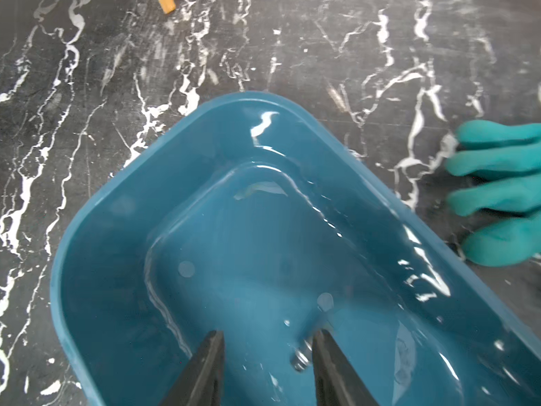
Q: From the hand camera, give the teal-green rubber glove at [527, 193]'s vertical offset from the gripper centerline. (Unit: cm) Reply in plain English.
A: Shift 2.8 centimetres up to line up.
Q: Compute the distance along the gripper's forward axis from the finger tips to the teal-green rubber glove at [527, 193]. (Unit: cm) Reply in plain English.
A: Estimated 8.1 centimetres.
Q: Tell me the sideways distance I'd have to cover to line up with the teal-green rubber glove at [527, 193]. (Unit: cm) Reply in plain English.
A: 17.1 centimetres to the right, more or less.
